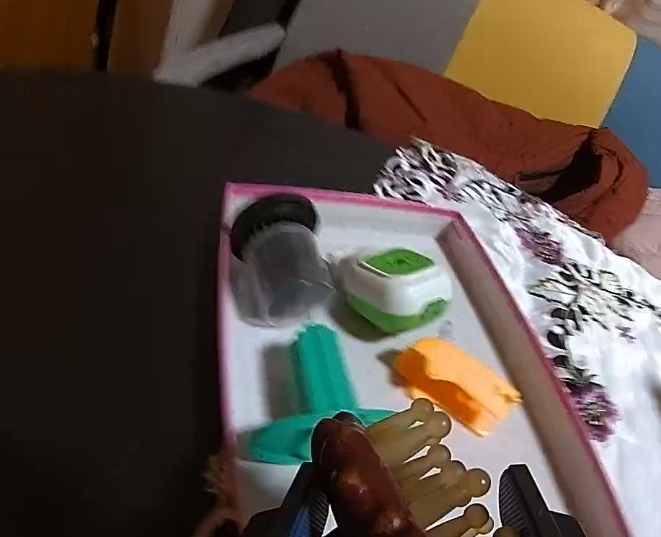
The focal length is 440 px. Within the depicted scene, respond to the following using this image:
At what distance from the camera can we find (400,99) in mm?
728

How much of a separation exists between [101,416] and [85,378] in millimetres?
25

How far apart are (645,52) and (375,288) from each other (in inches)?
41.25

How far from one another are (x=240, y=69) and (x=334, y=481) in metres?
1.08

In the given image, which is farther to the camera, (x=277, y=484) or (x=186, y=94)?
(x=186, y=94)

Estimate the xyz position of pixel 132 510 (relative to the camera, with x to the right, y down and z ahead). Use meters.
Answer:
(-0.091, 0.098, 0.158)

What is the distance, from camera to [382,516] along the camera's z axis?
79mm

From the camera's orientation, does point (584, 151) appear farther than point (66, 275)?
Yes

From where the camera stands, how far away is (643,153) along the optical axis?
2.830 feet

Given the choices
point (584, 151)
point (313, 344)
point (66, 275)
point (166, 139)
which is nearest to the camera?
point (313, 344)

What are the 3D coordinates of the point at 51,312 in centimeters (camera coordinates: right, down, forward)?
(-16.7, 1.6, 22.6)

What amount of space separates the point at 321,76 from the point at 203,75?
0.24 meters

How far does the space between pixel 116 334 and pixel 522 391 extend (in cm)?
24.9

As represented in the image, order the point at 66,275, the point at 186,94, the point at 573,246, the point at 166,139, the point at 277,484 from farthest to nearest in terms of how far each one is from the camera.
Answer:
1. the point at 186,94
2. the point at 573,246
3. the point at 166,139
4. the point at 66,275
5. the point at 277,484

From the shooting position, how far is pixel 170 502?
0.17 m

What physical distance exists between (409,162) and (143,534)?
1.375 feet

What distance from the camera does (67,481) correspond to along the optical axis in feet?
0.52

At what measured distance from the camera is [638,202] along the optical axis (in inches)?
27.09

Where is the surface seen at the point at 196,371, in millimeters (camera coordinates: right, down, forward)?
(-72, 51, 221)

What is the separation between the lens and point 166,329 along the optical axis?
0.778 ft

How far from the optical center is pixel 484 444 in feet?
0.73

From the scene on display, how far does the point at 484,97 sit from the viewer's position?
2.687 ft

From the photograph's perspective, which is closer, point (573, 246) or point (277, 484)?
point (277, 484)
